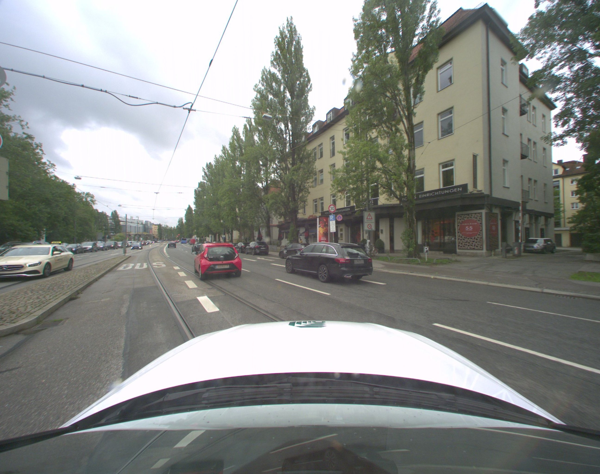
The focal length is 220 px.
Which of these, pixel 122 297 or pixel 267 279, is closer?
pixel 122 297

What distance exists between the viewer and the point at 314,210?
121ft

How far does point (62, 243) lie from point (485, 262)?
1905 centimetres

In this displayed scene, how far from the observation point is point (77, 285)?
7.31 m

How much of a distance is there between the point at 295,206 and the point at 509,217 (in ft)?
68.6

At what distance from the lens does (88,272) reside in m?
10.4

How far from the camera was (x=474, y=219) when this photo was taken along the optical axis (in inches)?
672

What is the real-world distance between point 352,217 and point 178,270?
1989 centimetres

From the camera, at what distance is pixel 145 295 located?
20.7ft

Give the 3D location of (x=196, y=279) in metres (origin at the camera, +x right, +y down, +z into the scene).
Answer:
(-4.21, 1.70, 8.75)

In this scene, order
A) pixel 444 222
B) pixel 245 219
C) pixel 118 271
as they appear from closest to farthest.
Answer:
pixel 118 271 < pixel 444 222 < pixel 245 219

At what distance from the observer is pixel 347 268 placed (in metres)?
7.35

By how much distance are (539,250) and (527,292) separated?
63.2 ft

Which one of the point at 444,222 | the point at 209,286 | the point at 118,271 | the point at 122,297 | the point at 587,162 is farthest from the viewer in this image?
the point at 587,162

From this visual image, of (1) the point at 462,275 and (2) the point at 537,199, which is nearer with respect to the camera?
(1) the point at 462,275

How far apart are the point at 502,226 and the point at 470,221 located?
5.21m

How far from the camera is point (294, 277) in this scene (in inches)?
373

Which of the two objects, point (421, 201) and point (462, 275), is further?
point (421, 201)

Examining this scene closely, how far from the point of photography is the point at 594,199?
99.1ft

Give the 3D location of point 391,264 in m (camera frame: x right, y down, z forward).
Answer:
(5.27, 1.71, 13.50)

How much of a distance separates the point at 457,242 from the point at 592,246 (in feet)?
21.8

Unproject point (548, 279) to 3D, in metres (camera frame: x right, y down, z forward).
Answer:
(9.23, 1.61, 8.49)

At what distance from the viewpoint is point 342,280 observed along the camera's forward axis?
294 inches
